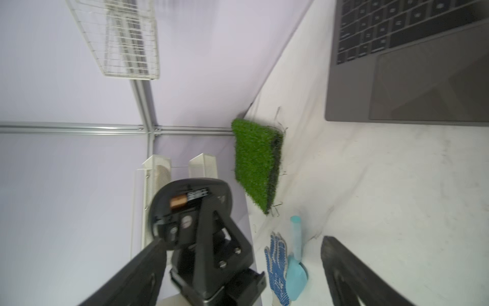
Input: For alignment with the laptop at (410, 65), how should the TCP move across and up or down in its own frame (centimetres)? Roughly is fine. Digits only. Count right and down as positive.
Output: (+21, -8)
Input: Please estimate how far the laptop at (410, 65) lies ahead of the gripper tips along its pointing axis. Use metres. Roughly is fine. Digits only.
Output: 0.17
